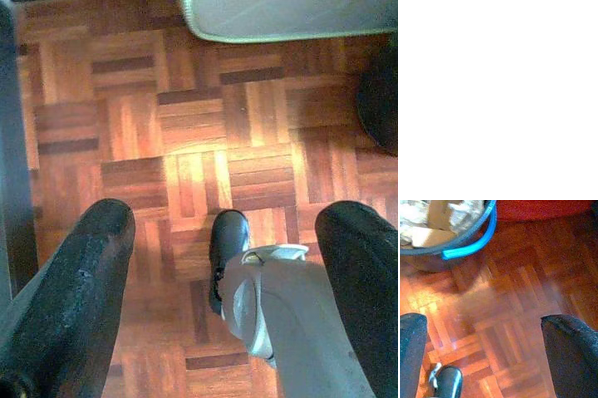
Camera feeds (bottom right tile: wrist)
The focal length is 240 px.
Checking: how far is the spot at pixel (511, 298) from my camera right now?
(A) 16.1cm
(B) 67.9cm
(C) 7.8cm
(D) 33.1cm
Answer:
(B)
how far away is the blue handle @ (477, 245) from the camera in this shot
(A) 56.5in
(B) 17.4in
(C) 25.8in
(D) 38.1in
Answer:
(B)
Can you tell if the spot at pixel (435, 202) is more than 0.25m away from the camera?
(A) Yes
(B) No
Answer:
(A)
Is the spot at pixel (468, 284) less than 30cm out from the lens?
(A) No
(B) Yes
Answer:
(A)
